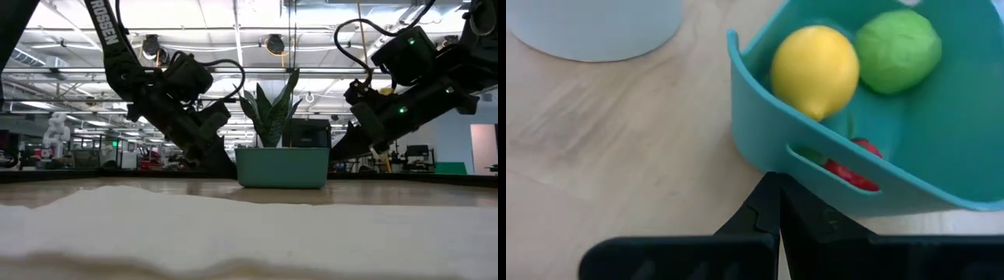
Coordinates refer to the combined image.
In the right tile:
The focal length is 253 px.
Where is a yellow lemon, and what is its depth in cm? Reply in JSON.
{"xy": [815, 70], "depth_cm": 10.9}
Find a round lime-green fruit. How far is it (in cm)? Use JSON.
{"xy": [897, 50], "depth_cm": 14.3}
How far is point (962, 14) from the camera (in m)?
0.140
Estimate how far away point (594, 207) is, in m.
0.099
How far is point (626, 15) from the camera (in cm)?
15.2
